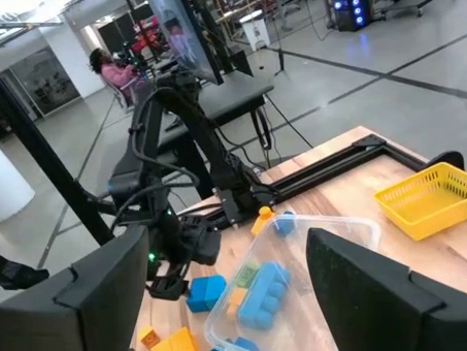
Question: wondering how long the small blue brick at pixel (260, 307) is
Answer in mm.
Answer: around 125 mm

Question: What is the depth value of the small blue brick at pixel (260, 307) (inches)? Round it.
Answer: around 24 in

